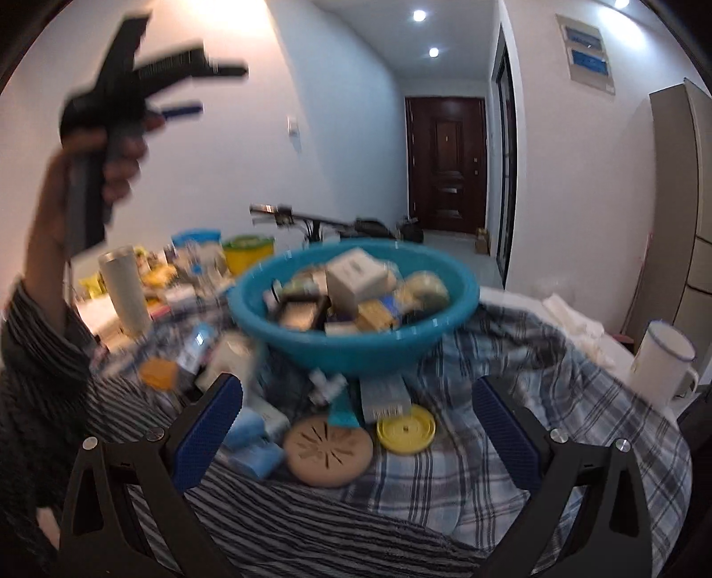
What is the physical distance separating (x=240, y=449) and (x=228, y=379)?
5.91 inches

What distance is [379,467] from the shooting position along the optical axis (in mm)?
206

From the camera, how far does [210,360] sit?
27.7 centimetres

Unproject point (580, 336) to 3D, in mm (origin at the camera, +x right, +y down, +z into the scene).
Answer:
(363, 64, 324)

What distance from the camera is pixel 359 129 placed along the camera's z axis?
206.4cm

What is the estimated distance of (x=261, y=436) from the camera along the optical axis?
216 mm

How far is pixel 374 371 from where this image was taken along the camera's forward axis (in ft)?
0.960

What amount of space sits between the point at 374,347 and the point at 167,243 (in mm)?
918

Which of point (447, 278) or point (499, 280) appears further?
point (499, 280)

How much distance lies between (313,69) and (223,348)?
1860 millimetres

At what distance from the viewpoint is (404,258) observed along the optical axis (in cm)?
49.3

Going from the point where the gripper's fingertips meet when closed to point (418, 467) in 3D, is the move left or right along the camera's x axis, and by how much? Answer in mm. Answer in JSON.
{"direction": "right", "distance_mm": 57}

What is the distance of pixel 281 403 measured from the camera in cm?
28.9

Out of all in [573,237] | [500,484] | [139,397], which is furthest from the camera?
[573,237]

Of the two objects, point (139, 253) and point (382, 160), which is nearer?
point (139, 253)

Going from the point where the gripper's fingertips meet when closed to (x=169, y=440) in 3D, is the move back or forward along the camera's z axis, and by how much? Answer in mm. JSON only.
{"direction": "back", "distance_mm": 70}

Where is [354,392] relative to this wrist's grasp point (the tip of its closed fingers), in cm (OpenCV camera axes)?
(-0.1, 6.8, 15.7)

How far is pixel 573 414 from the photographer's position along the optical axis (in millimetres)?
209

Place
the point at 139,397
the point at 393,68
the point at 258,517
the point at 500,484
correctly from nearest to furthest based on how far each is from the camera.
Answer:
the point at 258,517
the point at 500,484
the point at 139,397
the point at 393,68

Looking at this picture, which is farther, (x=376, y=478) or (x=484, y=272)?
(x=484, y=272)

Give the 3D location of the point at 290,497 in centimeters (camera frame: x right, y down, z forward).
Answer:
(-4.9, 15.5, 16.6)

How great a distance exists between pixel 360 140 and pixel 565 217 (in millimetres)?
1759

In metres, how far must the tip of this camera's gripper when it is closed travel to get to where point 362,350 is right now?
0.108

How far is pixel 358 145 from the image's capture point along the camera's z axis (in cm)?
211.8

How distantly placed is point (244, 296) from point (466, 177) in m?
4.000

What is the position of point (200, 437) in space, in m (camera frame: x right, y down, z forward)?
(-0.049, 0.045, 0.069)

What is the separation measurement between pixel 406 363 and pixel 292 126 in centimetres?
149.6
